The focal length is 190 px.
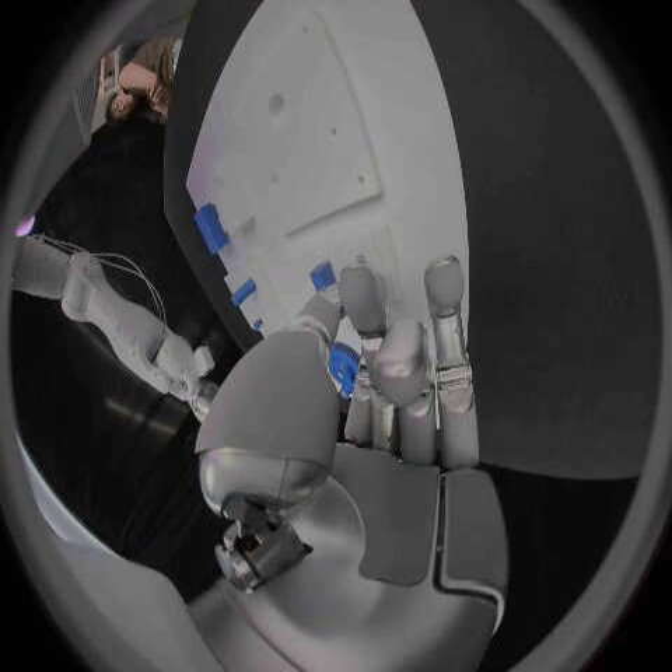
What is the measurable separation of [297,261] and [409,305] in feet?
0.365

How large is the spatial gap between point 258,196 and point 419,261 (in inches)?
6.14

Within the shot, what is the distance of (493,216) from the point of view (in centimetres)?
8.0

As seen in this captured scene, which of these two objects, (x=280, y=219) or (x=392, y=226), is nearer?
(x=392, y=226)

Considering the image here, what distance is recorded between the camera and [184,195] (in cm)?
28.7

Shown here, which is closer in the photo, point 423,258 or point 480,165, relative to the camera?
point 480,165

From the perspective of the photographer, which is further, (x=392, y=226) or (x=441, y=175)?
(x=392, y=226)

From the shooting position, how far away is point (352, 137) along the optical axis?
8.9 centimetres

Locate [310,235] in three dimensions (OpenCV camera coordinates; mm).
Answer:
(-26, -71, 161)

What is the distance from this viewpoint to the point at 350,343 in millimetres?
215

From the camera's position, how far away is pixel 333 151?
0.100 m

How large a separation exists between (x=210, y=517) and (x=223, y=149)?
1.207 meters

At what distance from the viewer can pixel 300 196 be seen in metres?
0.134

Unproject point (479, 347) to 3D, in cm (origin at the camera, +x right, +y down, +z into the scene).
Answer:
(11.4, 0.8, 12.9)

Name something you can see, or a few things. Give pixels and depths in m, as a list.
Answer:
- small blue peg [340, 367]: 0.225 m

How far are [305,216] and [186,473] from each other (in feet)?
4.742

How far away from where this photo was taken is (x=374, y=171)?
0.315ft

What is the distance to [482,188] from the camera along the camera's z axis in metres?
0.076
